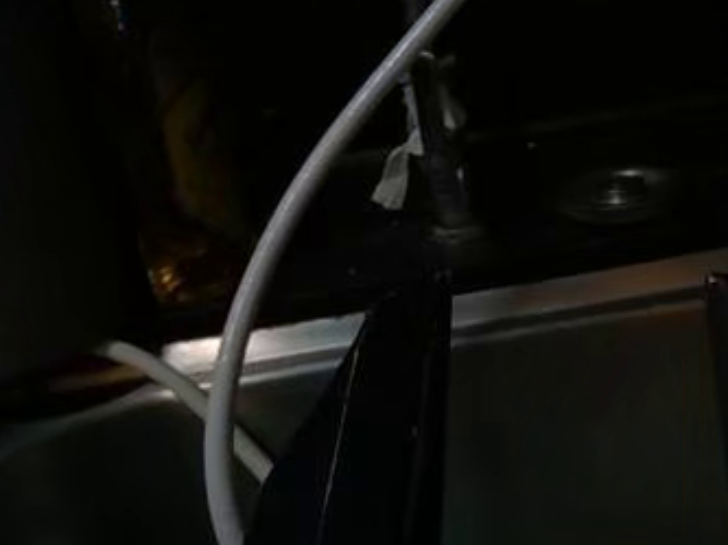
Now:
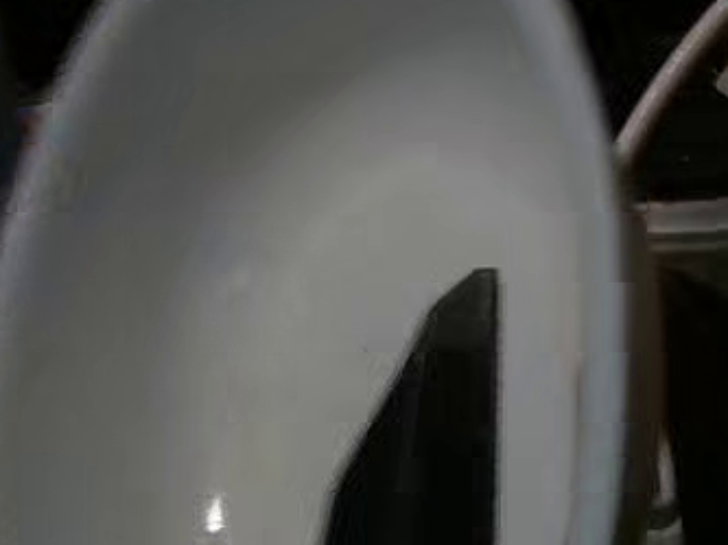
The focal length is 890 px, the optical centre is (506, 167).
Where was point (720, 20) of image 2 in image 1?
[353, 124]
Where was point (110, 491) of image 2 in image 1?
out of view
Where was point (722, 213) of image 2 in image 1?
hidden
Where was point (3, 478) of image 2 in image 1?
out of view
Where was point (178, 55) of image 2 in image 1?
out of view
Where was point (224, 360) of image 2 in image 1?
out of view
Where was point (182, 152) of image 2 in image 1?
out of view
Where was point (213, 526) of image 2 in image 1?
out of view
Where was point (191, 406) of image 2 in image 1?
out of view
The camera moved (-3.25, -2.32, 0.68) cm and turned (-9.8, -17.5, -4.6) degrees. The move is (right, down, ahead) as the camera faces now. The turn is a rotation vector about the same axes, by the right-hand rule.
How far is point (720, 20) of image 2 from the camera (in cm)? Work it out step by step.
In image 1: (353, 124)
Lens distortion: small
With the camera's turn undone = (353, 124) rotated by (9.8, 17.5, 4.6) degrees = (637, -33)
Shift in x = 637 - 720 = -83 px
Pixels from centre = 637 - 506 = 131 px
Depth = (focal length * move right - pixels from centre * move ahead) / shift = (890 * (-3.25) - 131 * 0.68) / (-83) = (-2892.5 - 89.08) / (-83) = -2981.58 / (-83) = 35.9 cm
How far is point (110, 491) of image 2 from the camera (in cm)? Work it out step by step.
In image 1: out of view, so can't triangulate
Estimated depth ~ 16.2 cm
